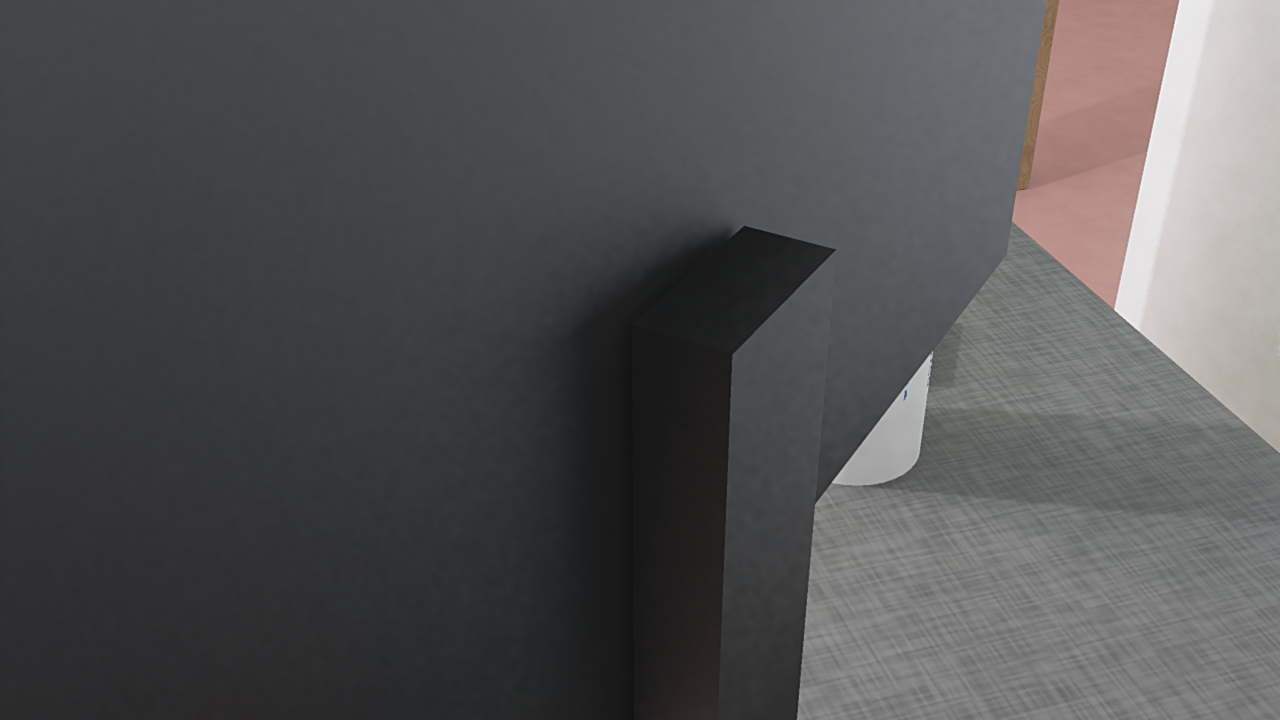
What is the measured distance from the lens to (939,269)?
528 millimetres

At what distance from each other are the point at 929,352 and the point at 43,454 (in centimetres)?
41.8

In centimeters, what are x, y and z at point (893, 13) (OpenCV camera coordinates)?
(7.4, -10.1, 40.5)

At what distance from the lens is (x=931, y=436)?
29.52 inches

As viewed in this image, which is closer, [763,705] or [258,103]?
[258,103]

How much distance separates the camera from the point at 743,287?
32.2cm

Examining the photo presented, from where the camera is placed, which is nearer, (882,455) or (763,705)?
(763,705)

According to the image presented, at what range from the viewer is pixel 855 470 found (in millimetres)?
709

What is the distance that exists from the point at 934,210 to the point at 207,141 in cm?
35.5

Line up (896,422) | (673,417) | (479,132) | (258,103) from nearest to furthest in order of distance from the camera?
(258,103) < (479,132) < (673,417) < (896,422)

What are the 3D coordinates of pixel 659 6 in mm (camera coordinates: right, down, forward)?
(4, -72, 283)

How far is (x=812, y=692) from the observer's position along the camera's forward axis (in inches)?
23.38

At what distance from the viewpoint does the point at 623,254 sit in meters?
0.299

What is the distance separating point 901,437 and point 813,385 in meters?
0.367

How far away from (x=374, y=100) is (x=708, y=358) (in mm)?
112

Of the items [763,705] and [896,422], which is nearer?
[763,705]

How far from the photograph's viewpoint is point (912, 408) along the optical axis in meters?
0.700

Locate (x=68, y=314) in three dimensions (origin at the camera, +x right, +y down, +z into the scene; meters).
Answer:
(-0.071, -0.006, 0.174)

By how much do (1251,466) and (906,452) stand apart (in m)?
0.183

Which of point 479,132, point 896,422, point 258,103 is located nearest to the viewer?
point 258,103

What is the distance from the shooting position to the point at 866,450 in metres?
0.702

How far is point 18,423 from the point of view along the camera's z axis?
171 millimetres
